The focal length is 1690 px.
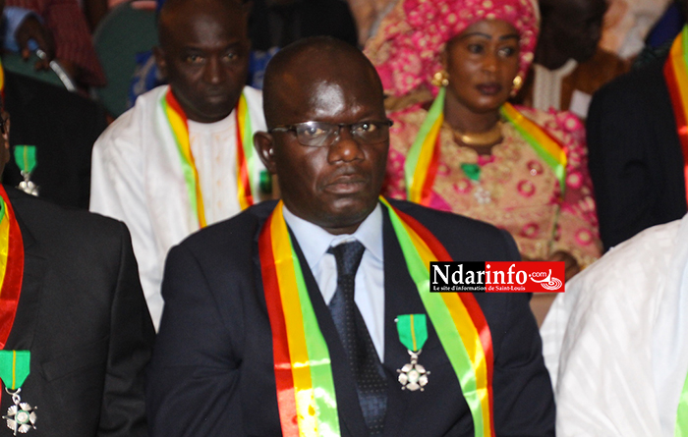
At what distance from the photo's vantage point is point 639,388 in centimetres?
406

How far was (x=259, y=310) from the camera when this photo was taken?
421 centimetres

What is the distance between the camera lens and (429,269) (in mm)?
4473

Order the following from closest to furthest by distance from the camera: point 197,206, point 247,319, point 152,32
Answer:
point 247,319 → point 197,206 → point 152,32

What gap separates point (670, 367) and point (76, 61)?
3951 millimetres

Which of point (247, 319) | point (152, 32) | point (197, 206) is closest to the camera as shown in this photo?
point (247, 319)

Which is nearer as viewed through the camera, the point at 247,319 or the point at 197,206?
the point at 247,319

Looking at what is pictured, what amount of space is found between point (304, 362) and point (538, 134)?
3.26 meters

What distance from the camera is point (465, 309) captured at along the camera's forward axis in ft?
14.4

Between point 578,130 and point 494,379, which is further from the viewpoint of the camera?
point 578,130

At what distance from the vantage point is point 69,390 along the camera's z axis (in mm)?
3906

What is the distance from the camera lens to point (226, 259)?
4355mm

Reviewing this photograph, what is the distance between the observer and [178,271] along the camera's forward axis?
171 inches

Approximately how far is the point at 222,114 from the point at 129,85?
1.50 m

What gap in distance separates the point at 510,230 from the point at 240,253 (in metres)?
2.50

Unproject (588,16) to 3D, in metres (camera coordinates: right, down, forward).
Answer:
(1.27, -1.06, 8.84)

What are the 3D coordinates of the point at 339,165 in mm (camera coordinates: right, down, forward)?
(-11, -135, 4301)

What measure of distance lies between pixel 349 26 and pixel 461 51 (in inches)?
61.4

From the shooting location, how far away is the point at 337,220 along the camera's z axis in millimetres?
4410

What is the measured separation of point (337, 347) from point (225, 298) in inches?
12.3

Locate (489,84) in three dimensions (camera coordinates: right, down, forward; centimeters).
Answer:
(59, -54, 685)

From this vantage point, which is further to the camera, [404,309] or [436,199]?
[436,199]

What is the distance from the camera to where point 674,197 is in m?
6.16
